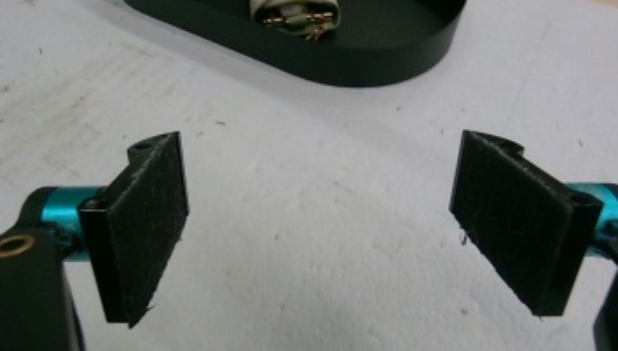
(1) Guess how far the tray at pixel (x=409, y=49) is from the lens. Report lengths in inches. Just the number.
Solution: 9.0
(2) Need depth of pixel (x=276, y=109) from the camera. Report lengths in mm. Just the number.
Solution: 232
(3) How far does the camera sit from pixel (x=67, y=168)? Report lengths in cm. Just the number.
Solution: 19.8
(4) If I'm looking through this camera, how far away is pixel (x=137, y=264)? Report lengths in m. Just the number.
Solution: 0.076
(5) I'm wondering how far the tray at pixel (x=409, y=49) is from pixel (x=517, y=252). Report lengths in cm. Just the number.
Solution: 16.9
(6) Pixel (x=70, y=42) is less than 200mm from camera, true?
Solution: nope
